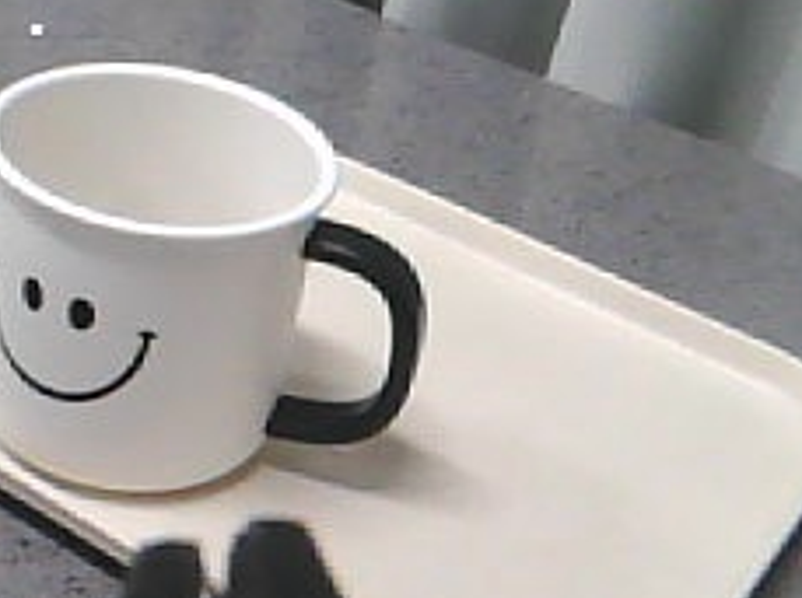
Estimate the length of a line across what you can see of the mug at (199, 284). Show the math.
Physical size ≈ 11.4 cm
Edges: (199, 75), (199, 480)
Size in pixels = 480 − 75 = 405 px
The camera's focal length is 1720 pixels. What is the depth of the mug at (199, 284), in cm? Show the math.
Depth = focal length × physical size / size in pixels = 1720 × 11.4 / 405 = 48.4 cm
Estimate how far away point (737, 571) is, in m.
0.463
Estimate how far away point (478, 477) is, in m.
0.487
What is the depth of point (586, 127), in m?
0.704
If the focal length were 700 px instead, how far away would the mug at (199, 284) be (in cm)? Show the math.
Depth = focal length × physical size / size in pixels = 700 × 11.4 / 405 = 19.7 cm
